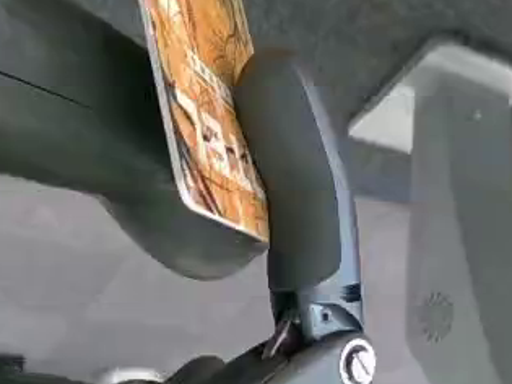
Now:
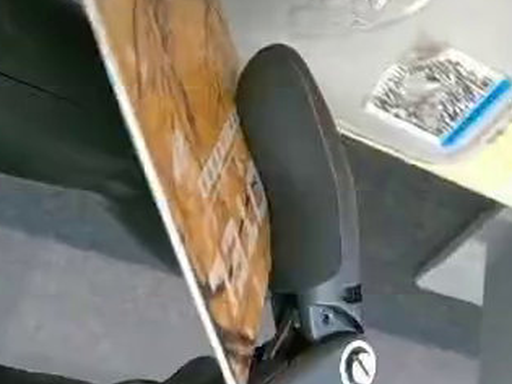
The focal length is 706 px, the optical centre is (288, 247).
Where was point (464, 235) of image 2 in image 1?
[392, 82]
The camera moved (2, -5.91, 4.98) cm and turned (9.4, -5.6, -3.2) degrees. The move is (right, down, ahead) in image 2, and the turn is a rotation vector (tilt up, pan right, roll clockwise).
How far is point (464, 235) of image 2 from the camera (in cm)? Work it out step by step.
Match in image 1: (392, 82)
Lens distortion: small
Corrected for the turn = (392, 82) rotated by (-9.4, 5.6, 3.2) degrees = (466, 207)
Shift in y = 207 - 235 = -28 px
Pixels from centre = 207 - 247 = -40 px
Depth = (focal length * move down - pixels from centre * move ahead) / shift = (706 * (-5.91) - (-40) * 4.98) / (-28) = (-4172.46 - (-199.2)) / (-28) = -3973.26 / (-28) = 141.9 cm
